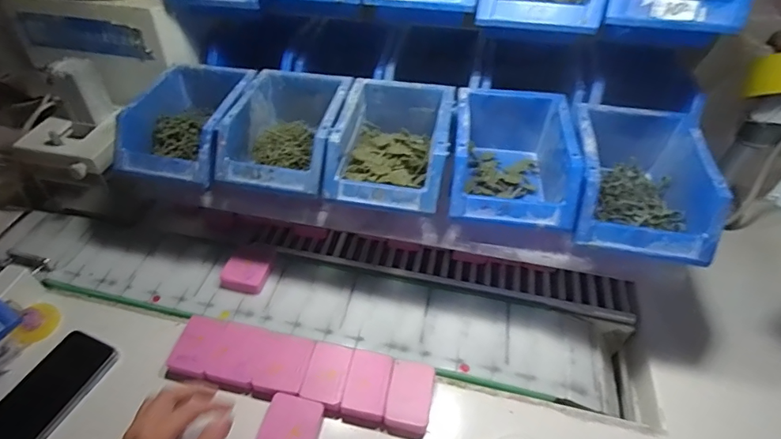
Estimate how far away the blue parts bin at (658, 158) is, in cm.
47.0
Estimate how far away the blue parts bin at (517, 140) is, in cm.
50.3
